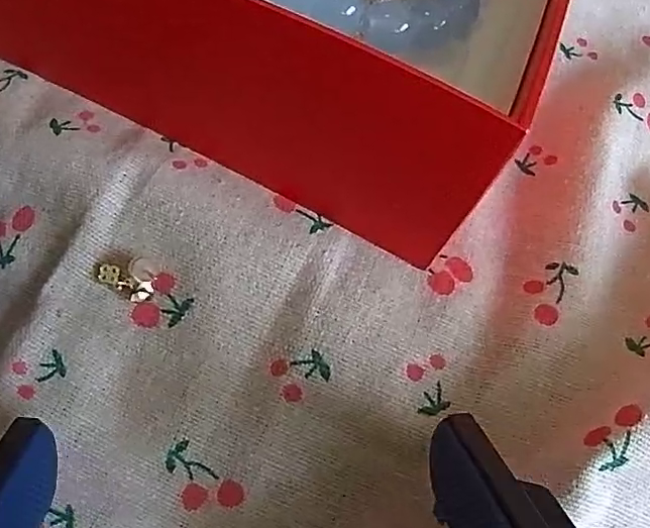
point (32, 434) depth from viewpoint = 0.099 m
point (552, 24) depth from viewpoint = 0.114 m
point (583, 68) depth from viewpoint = 0.181 m
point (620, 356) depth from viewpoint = 0.135 m
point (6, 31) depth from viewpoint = 0.140 m
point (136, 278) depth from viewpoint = 0.136 m
